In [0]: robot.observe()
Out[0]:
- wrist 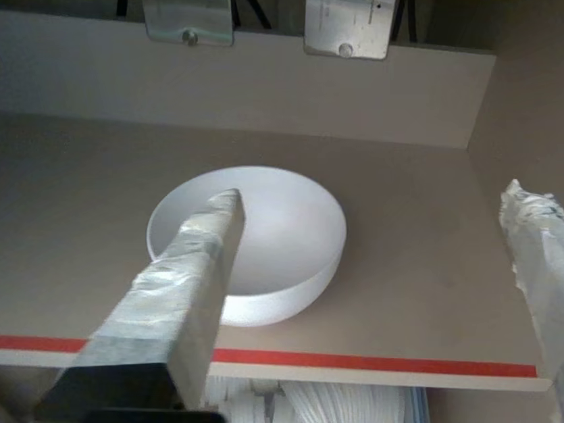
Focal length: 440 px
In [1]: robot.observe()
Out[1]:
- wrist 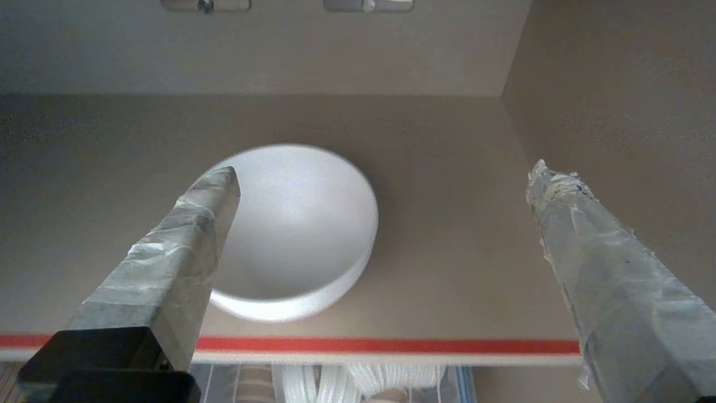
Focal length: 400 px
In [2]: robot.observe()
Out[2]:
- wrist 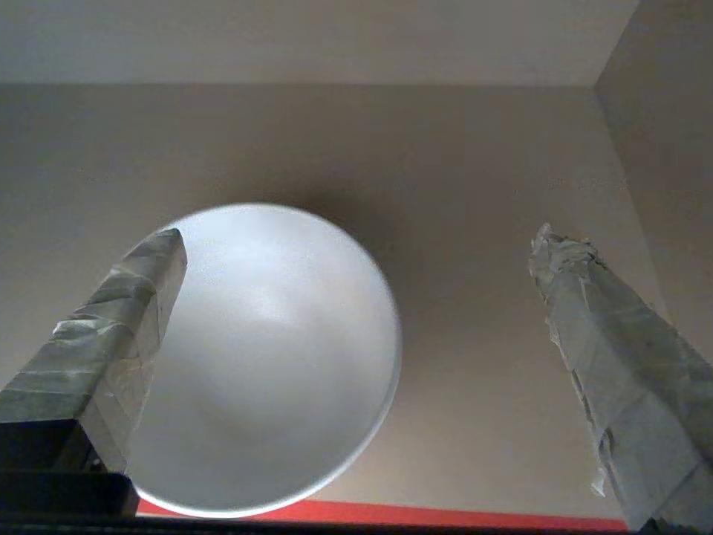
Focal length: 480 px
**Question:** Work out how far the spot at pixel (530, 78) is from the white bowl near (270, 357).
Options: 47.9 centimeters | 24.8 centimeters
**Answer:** 24.8 centimeters

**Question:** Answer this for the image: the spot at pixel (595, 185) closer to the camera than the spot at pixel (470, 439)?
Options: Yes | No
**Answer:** No

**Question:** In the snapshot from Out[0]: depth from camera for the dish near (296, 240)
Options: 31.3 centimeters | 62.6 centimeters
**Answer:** 31.3 centimeters

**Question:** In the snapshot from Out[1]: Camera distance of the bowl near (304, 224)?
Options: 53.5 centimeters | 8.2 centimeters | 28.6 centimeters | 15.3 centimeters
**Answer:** 28.6 centimeters

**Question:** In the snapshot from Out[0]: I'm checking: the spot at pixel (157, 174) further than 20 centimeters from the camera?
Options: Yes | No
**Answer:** Yes

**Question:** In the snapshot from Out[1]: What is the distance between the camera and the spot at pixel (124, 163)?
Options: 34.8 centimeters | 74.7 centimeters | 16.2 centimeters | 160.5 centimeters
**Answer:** 34.8 centimeters

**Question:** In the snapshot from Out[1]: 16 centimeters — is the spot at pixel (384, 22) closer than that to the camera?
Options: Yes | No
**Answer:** No

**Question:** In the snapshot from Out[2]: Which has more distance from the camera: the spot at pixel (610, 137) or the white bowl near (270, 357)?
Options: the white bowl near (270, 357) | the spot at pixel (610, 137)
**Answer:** the spot at pixel (610, 137)

